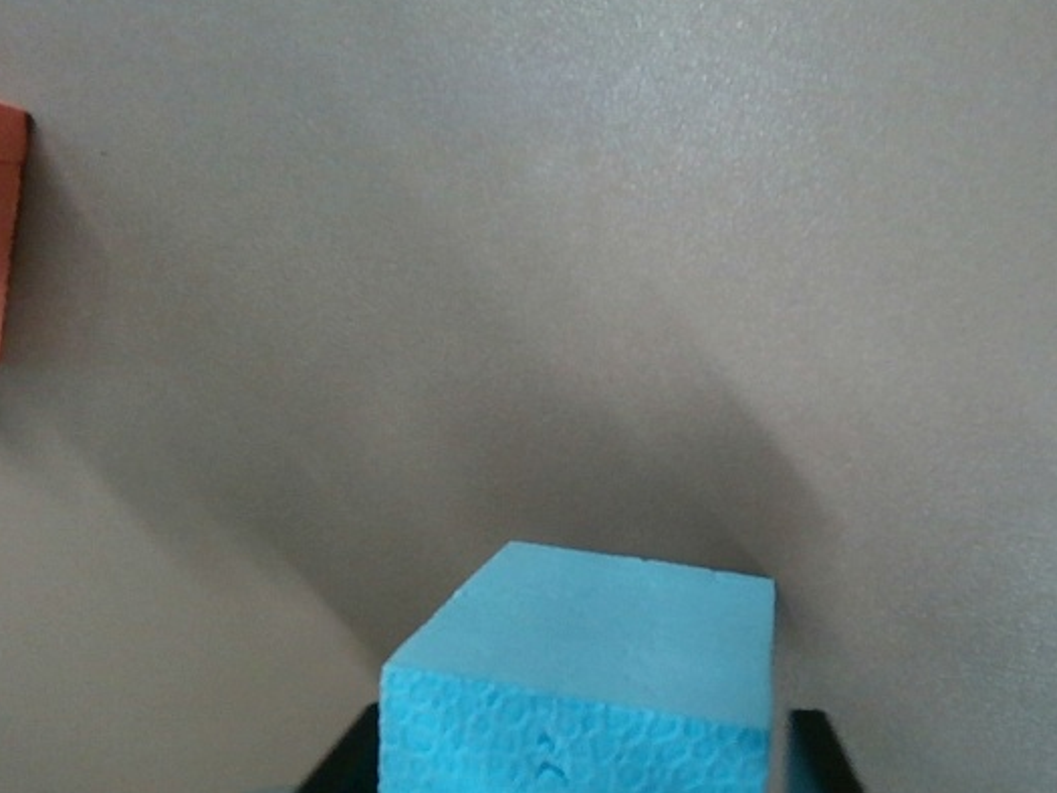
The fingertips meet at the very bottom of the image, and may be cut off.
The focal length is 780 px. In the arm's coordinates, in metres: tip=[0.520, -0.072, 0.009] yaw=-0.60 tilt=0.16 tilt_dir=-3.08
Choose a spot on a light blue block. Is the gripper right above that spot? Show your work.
Light blue block: pixel (575, 769)
Where the gripper would land: (596, 760)
Error right in the picture ~ 0.006 m (measured in the arm's xy plane; from this camera angle, the point appears left of the landing spot)
Error up in the picture ~ 0.026 m
Picture right, in the arm's axes = (cos(yaw), sin(yaw)) = (cos(-0.60), sin(-0.60)) = (0.825, -0.565)
Picture up, in the arm's axes = (-sin(yaw), cos(yaw)) = (0.565, 0.825)
Move = error right * picture right + error up * picture up = 0.006 * (0.825, -0.565) + 0.026 * (0.565, 0.825) = (0.020, 0.018) m
New position = tip + move = (0.520, -0.072) + (0.020, 0.018) = (0.540, -0.054) m
Distance to move = sqrt(0.020**2 + 0.018**2) = 0.027 m
Lined up (within 0.02 m)? 0.027 >= 0.02, so no
